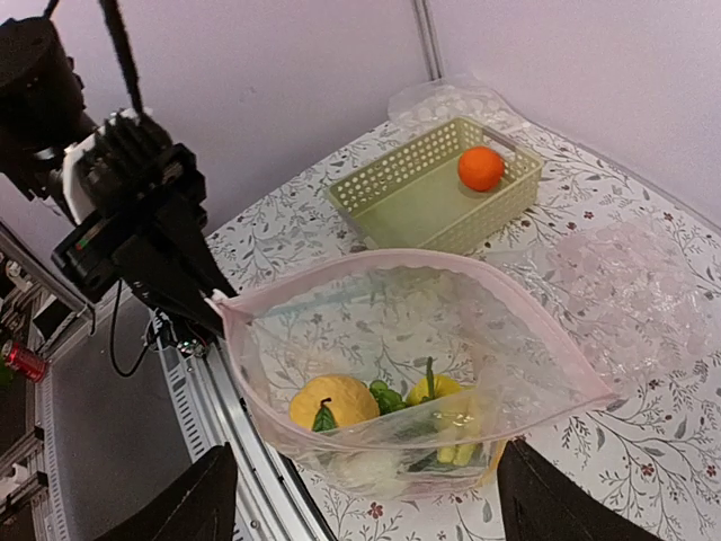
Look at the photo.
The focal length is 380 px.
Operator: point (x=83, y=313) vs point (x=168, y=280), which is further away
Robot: point (x=83, y=313)
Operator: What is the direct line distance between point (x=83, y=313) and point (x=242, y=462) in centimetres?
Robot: 56.9
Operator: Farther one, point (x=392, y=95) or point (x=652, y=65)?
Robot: point (x=392, y=95)
